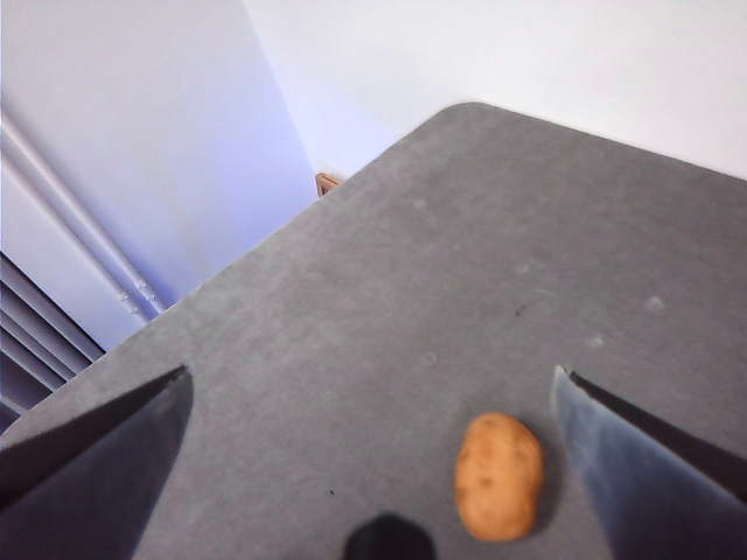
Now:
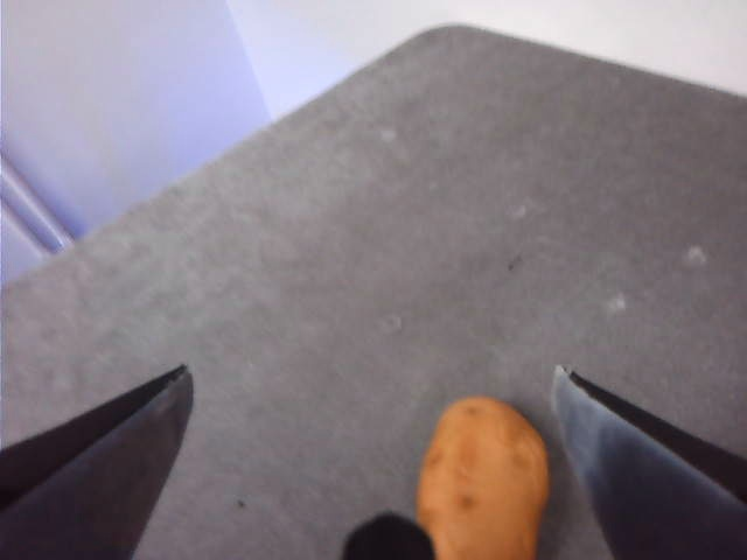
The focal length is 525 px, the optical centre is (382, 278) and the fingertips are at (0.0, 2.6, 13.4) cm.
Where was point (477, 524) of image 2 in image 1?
[493, 497]
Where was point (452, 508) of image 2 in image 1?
[477, 486]
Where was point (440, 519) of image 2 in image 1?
[469, 494]
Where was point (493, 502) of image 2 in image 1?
[504, 483]
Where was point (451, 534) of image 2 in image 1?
[476, 503]
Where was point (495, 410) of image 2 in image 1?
[504, 421]
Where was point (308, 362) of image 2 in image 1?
[370, 389]
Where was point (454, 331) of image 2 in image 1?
[476, 364]
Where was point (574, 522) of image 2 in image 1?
[563, 499]
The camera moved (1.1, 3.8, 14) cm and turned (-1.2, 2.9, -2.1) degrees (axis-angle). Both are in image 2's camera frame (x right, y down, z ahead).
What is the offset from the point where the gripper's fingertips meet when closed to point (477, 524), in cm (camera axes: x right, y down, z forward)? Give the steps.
In image 1: (493, 497)
Lens distortion: small
With the camera's turn undone = (493, 497) rotated by (1.2, -2.9, 2.1) degrees = (457, 486)
Shift in y = 486 - 524 = -38 px
Pixels from centre = 486 - 278 = 208 px
Depth = (focal length * move down - pixels from centre * move ahead) / shift = (525 * 3.8 - 208 * 14) / (-38) = (1995 - 2912) / (-38) = -917 / (-38) = 24.1 cm
Right of the camera = (x - centre x) * depth / focal length = (477 - 382) * 24.1 / 525 = 4.4 cm
Down from the camera = (y - centre y) * depth / focal length = (524 - 278) * 24.1 / 525 = 11.3 cm
From the fingertips = (right, down, depth) - fingertips = (4.4, 11.3, 24.1) - (0.0, 2.6, 13.4) = (4.4, 8.7, 10.7) cm
Between the fingers? no
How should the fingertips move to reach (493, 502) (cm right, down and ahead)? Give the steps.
In image 1: (504, 483)
Lens distortion: small
With the camera's turn undone = (504, 483) rotated by (1.2, -2.9, 2.1) degrees = (468, 472)
Shift in y = 472 - 502 = -30 px
Pixels from centre = 472 - 278 = 194 px
Depth = (focal length * move down - pixels from centre * move ahead) / shift = (525 * 3.8 - 194 * 14) / (-30) = (1995 - 2716) / (-30) = -721 / (-30) = 24.0 cm
Right of the camera = (x - centre x) * depth / focal length = (493 - 382) * 24.0 / 525 = 5.1 cm
Down from the camera = (y - centre y) * depth / focal length = (502 - 278) * 24.0 / 525 = 10.2 cm
From the fingertips = (right, down, depth) - fingertips = (5.1, 10.2, 24.0) - (0.0, 2.6, 13.4) = (5.1, 7.6, 10.6) cm
Between the fingers? no
